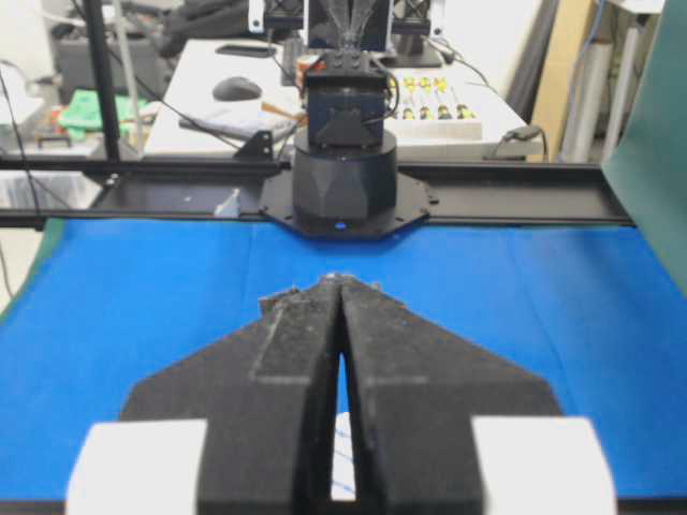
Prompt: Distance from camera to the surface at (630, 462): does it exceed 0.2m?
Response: yes

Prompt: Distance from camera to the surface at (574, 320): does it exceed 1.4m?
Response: no

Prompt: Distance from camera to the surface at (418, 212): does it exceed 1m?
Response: no

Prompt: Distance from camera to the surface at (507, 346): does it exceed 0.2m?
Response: yes

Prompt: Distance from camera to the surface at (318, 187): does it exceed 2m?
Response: no

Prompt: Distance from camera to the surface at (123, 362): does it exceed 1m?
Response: no

